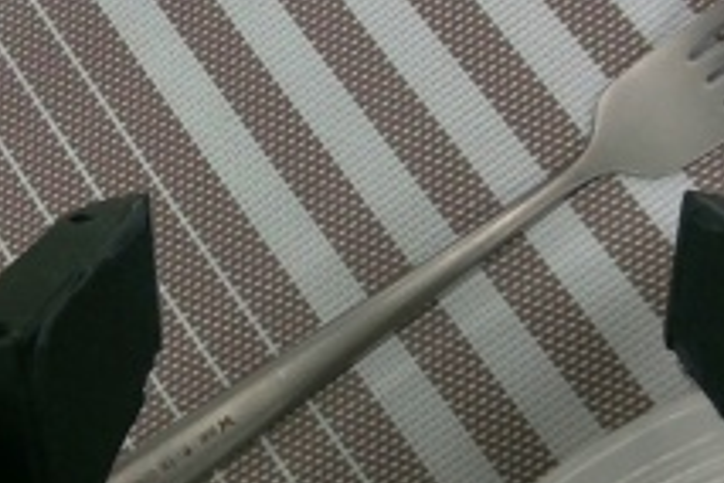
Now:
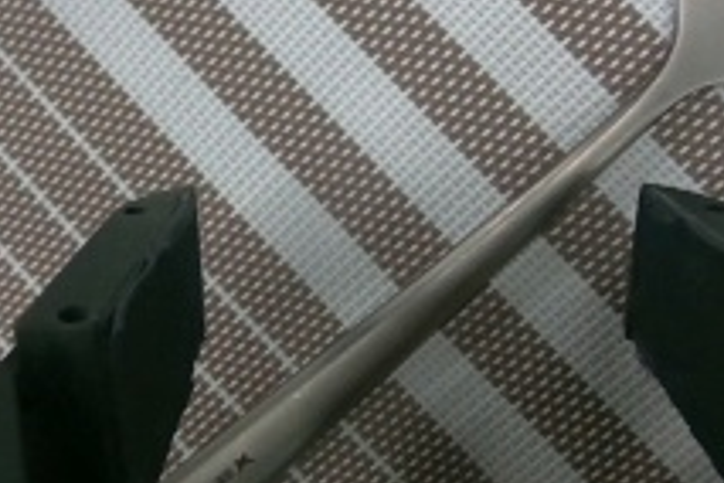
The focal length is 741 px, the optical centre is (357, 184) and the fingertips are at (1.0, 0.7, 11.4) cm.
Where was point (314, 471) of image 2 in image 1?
[280, 441]
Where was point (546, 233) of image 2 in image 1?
[485, 268]
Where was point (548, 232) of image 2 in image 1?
[487, 268]
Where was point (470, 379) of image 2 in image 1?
[415, 377]
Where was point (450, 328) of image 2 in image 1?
[404, 334]
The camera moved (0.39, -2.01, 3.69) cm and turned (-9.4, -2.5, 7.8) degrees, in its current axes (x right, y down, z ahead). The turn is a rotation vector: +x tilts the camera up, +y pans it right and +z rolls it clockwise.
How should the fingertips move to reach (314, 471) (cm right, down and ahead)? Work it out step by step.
Same point in image 1: (280, 441)
Lens distortion: small
Corrected for the turn = (280, 441) rotated by (9.4, 2.5, -7.8) degrees = (341, 316)
Shift in y = 316 - 471 = -155 px
Pixels from centre = 316 - 184 = 132 px
Depth = (focal length * move down - pixels from centre * move ahead) / shift = (741 * (-2.01) - 132 * 3.69) / (-155) = (-1489.41 - 487.08) / (-155) = -1976.49 / (-155) = 12.8 cm
Right of the camera = (x - centre x) * depth / focal length = (314 - 357) * 12.8 / 741 = -0.7 cm
Down from the camera = (y - centre y) * depth / focal length = (471 - 184) * 12.8 / 741 = 5.0 cm
From the fingertips = (right, down, depth) - fingertips = (-0.7, 5.0, 12.8) - (1.0, 0.7, 11.4) = (-1.7, 4.3, 1.4) cm
Would closing now pinch that exact spot? no
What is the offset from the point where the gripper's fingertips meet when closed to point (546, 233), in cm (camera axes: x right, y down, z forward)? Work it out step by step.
Same point in image 1: (485, 268)
Lens distortion: small
Corrected for the turn = (485, 268) rotated by (9.4, 2.5, -7.8) degrees = (520, 126)
Shift in y = 126 - 233 = -107 px
Pixels from centre = 126 - 184 = -58 px
Depth = (focal length * move down - pixels from centre * move ahead) / shift = (741 * (-2.01) - (-58) * 3.69) / (-107) = (-1489.41 - (-214.02)) / (-107) = -1275.39 / (-107) = 11.9 cm
Right of the camera = (x - centre x) * depth / focal length = (546 - 357) * 11.9 / 741 = 3.0 cm
Down from the camera = (y - centre y) * depth / focal length = (233 - 184) * 11.9 / 741 = 0.8 cm
From the fingertips = (right, down, depth) - fingertips = (3.0, 0.8, 11.9) - (1.0, 0.7, 11.4) = (2.0, 0.1, 0.5) cm
Would closing now pinch that exact spot? maybe
